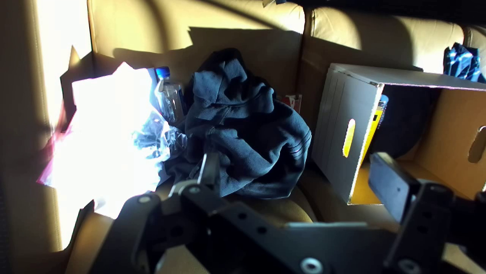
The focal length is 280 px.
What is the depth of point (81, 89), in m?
0.540
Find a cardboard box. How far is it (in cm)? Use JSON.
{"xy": [444, 160], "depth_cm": 90.5}
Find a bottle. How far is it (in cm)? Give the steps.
Pixel: (169, 90)
Edge pixels: (165, 66), (174, 124)
Size in the image = √((174 - 165)² + (124 - 66)²) = 59 px
Real size ≈ 14.7 cm
Depth = focal length · real size / size in the image = 280 · 14.7 / 59 = 69.8 cm
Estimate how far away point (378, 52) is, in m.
0.864
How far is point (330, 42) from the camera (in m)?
0.842
